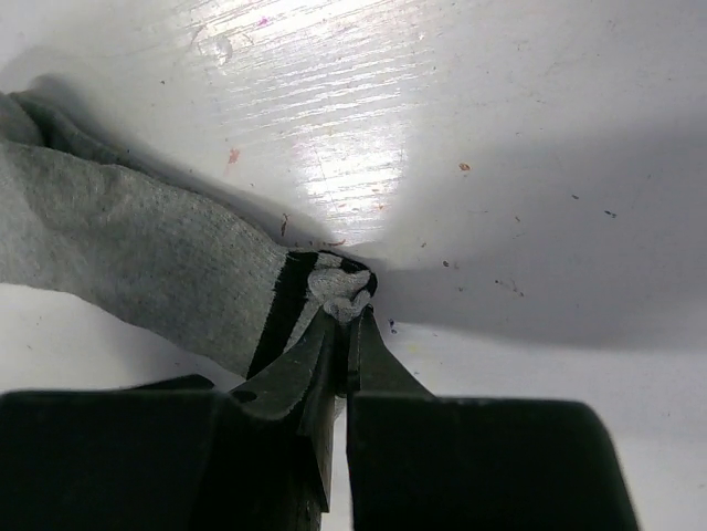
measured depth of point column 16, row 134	144 mm
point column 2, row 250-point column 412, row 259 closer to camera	point column 412, row 259
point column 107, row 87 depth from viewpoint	142 mm
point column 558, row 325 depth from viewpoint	136 mm
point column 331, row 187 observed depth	136 mm
